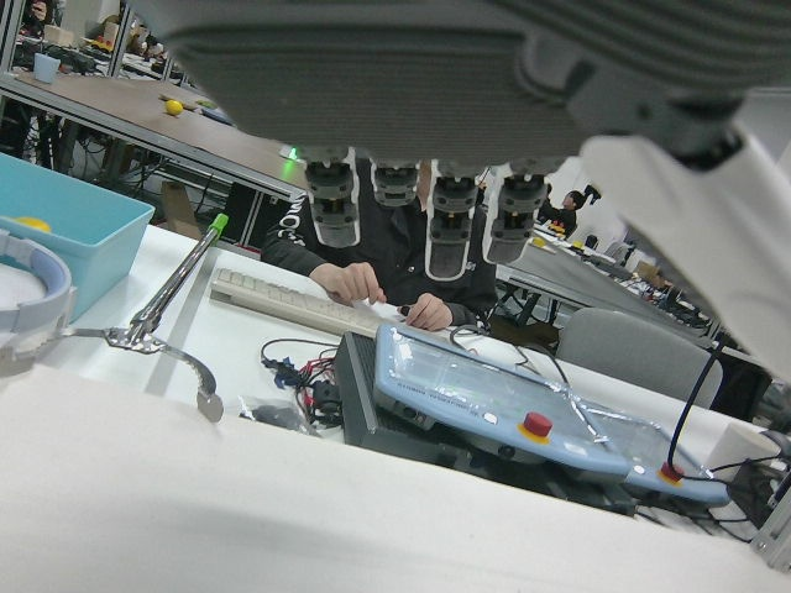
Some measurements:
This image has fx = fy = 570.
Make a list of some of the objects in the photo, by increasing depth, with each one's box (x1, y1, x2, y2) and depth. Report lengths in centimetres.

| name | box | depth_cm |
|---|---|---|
| metal clamp tool | [56, 214, 227, 423] | 50.7 |
| clear plastic bag | [240, 398, 320, 436] | 60.6 |
| teal plastic bin | [0, 154, 153, 320] | 79.7 |
| white keyboard | [211, 268, 384, 337] | 87.6 |
| gray chair | [556, 309, 723, 408] | 137.9 |

